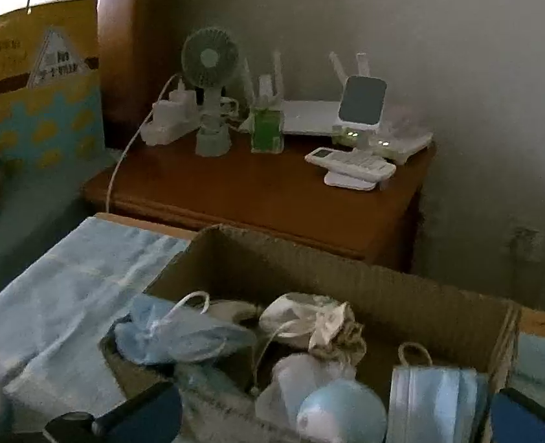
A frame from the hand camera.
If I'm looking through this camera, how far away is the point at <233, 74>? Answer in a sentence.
Measured from the camera, the point at <233, 74> is 76.0 cm away.
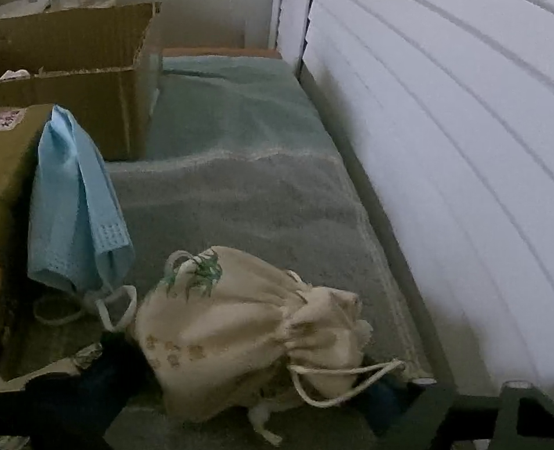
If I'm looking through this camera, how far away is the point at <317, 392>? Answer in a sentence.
Measured from the camera, the point at <317, 392> is 11.4 cm away.
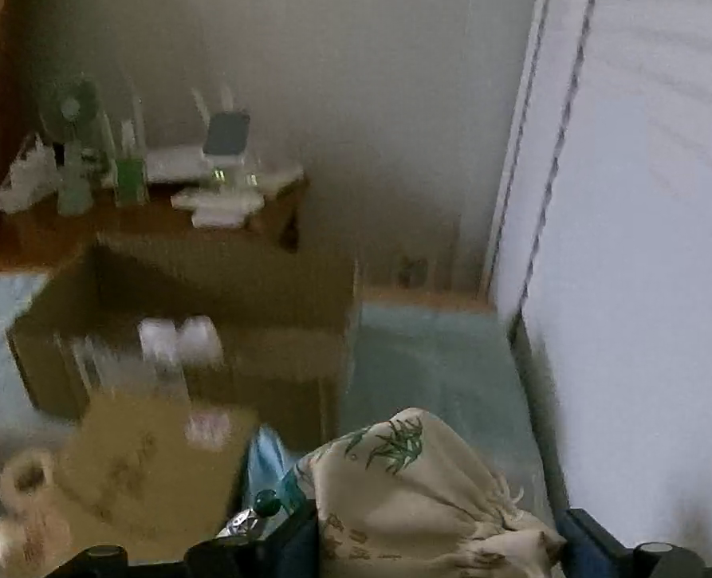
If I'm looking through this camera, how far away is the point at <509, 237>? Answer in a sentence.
Measured from the camera, the point at <509, 237> is 88.7 cm away.
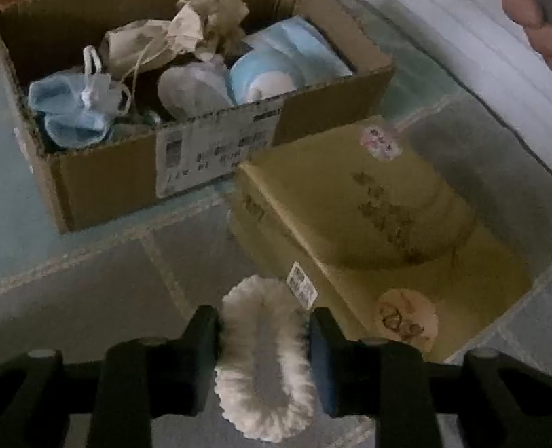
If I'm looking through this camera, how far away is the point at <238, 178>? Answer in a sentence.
Measured from the camera, the point at <238, 178> is 24.8 cm away.
